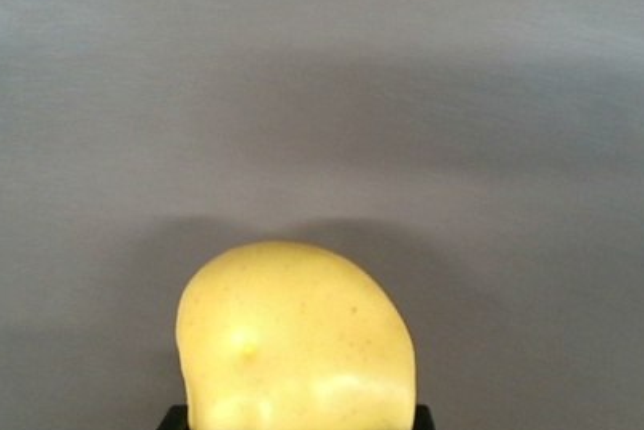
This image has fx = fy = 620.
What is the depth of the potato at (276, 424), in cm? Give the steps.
Actual size ≈ 4.6 cm
Opposite edges: (191, 424), (410, 424)
Apparent size = 410 - 191 = 219 px
Depth = focal length × actual size / apparent size = 620 × 4.6 / 219 = 13.0 cm
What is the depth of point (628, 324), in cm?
17.7
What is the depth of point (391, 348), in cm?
13.2
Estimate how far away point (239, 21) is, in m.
0.150
